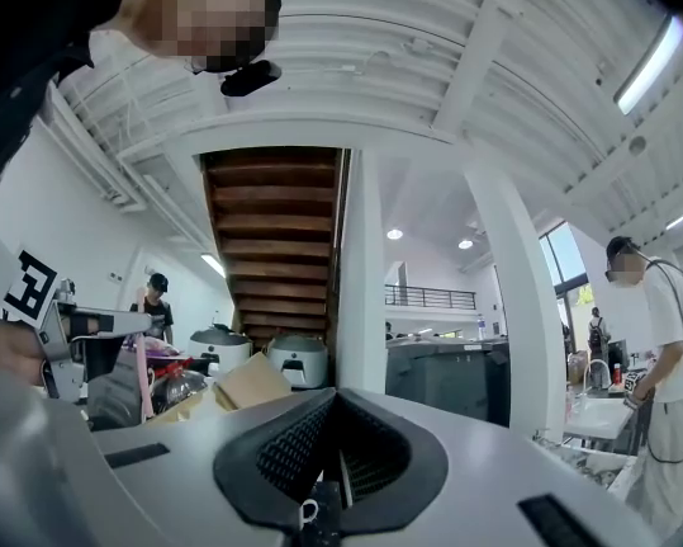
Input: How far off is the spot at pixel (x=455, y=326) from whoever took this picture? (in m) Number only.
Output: 6.37
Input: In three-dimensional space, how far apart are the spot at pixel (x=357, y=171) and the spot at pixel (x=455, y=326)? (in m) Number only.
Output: 7.05
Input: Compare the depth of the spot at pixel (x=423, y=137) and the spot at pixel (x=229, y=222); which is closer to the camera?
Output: spot at pixel (x=423, y=137)
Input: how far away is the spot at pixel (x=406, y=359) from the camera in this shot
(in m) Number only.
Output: 0.85
